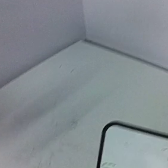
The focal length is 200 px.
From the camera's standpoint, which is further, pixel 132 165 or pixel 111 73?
pixel 111 73

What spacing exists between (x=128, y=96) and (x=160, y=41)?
26.1cm

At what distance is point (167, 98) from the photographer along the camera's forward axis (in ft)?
1.858

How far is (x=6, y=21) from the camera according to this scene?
2.252 feet

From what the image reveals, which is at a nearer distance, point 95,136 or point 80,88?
point 95,136

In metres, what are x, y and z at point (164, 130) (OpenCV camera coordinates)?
(0.201, 0.118, 0.479)

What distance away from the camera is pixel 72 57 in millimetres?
824

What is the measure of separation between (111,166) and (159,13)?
0.556 m

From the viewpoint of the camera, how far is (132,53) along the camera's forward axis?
32.72 inches

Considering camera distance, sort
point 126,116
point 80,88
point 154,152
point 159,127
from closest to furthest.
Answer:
point 154,152 < point 159,127 < point 126,116 < point 80,88

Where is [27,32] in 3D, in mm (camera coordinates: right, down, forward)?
(-225, -199, 772)

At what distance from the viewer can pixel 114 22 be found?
0.819 meters

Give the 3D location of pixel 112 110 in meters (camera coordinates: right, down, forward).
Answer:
(0.079, 0.074, 0.560)

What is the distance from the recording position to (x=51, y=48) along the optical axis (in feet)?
2.948

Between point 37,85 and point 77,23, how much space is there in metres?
0.403

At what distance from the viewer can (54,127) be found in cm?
54.1

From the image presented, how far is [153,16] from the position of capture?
26.15 inches

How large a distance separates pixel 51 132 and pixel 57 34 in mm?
503

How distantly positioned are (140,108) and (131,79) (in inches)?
5.49

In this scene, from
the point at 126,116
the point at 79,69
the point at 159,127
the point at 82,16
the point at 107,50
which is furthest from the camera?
the point at 82,16

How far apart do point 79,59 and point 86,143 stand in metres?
0.400

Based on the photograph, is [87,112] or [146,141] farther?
[87,112]

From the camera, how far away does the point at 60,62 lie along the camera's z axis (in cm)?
80.3
